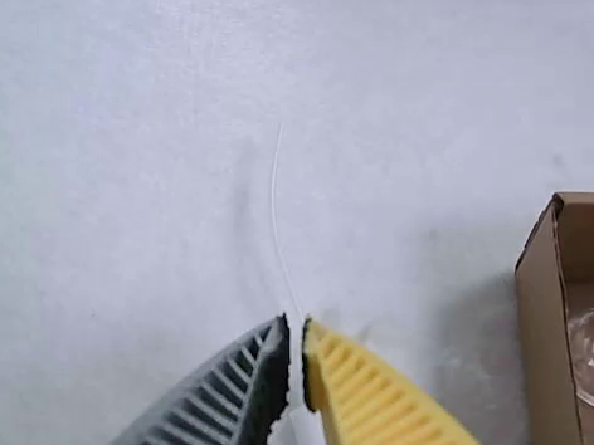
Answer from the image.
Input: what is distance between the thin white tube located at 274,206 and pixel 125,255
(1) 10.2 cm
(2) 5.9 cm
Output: 2
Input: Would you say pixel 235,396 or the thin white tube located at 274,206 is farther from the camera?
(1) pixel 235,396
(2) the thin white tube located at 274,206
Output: 2
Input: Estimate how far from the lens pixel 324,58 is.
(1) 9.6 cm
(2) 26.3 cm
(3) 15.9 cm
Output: 2
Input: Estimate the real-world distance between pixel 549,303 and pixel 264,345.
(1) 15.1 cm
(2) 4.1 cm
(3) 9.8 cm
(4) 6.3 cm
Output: 3
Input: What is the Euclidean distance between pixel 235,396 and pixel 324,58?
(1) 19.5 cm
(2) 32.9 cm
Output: 1
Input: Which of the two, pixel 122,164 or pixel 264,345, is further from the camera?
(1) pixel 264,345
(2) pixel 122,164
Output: 2
